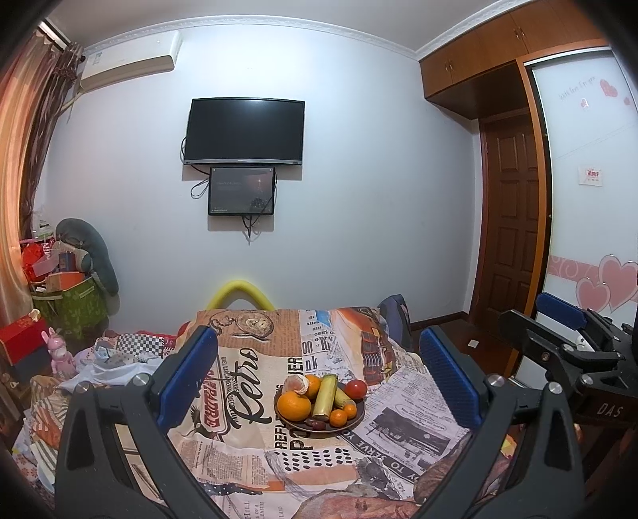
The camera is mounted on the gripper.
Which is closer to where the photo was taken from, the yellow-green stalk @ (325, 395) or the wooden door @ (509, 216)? yellow-green stalk
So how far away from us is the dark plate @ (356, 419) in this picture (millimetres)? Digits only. 405
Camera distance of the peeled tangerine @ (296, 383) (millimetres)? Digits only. 446
